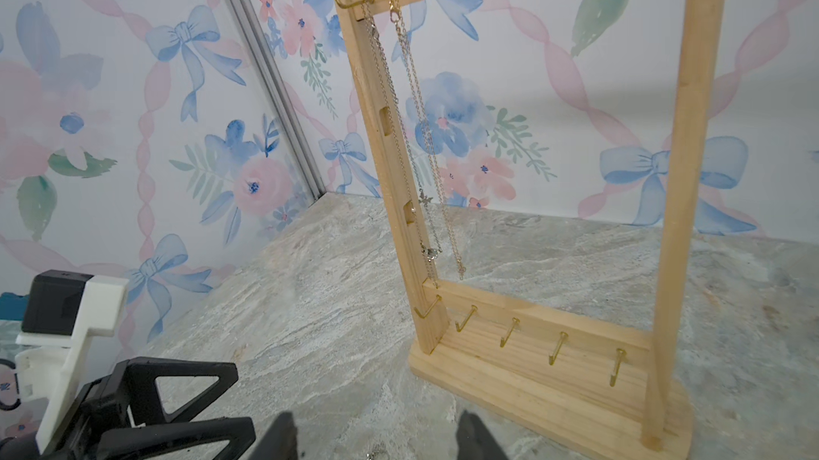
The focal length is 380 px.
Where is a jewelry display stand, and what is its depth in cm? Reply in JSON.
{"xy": [575, 376], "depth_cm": 36.0}
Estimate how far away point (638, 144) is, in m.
0.482
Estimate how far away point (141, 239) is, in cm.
68.2
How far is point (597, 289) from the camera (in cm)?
44.8
